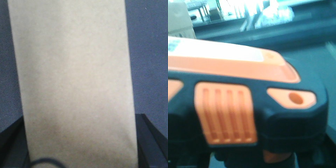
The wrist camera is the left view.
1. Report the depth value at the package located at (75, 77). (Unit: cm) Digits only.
7.7
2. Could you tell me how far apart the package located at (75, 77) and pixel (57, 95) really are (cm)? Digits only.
1.1
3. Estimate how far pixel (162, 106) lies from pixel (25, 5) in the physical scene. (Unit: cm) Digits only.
39.6
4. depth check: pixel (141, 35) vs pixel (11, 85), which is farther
pixel (141, 35)
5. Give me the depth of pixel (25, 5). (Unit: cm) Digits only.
7.5
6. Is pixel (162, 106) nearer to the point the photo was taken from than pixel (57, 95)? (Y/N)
N.
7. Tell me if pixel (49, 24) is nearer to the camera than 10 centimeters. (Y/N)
Y.
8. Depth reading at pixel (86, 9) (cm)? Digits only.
7.5
